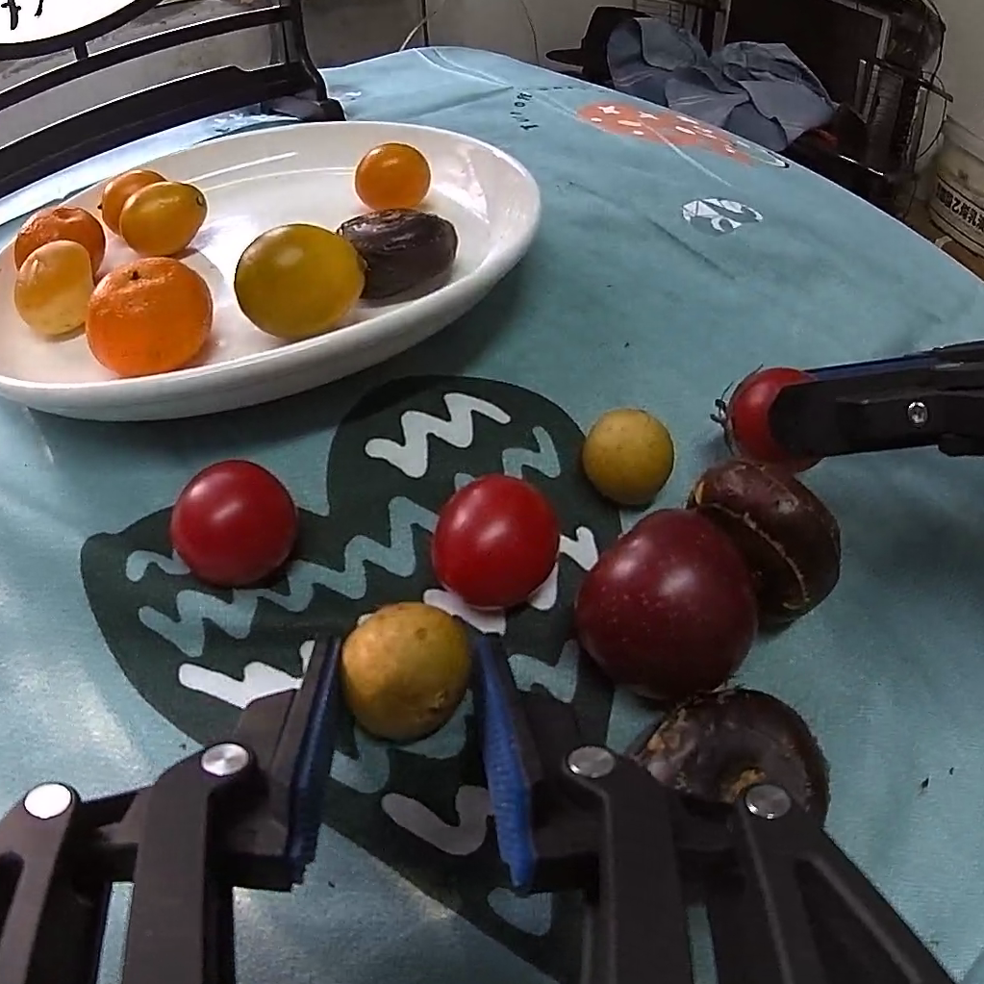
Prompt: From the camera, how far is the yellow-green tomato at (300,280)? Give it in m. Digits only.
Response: 0.173

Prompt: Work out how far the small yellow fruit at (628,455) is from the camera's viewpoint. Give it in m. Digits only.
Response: 0.141

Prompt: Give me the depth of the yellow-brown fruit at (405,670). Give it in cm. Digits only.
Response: 10.7

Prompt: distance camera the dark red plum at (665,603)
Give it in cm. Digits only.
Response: 10.2

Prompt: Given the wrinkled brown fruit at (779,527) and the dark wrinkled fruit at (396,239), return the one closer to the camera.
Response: wrinkled brown fruit

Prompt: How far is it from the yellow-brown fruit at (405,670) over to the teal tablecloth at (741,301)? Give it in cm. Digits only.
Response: 21.8

